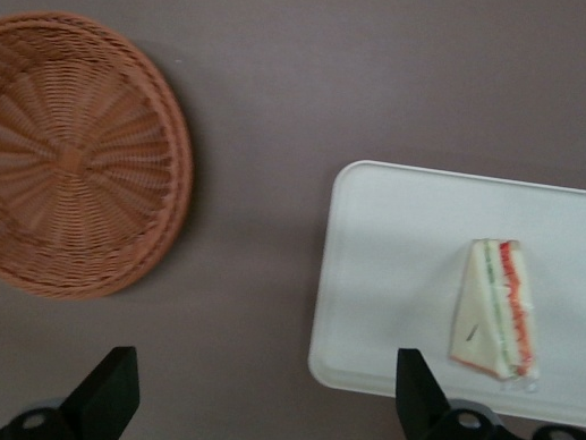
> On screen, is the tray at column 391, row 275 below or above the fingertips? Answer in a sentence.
The tray at column 391, row 275 appears above the fingertips in the camera image.
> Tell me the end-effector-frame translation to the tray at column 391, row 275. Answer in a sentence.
Move the gripper 113 millimeters to the right, 72 millimeters down and 321 millimeters forward.
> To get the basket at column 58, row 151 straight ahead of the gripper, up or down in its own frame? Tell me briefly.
Go up.
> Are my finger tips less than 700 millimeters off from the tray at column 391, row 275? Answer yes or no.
Yes.
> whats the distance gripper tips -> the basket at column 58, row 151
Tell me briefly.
It measures 431 millimeters.
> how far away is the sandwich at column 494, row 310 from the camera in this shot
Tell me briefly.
It's roughly 433 millimeters from the lens.
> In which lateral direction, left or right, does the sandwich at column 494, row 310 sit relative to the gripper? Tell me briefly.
Pretty sure it's right.
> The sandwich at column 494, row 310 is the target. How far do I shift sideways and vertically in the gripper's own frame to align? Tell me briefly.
Move 203 millimeters to the right and 88 millimeters down.
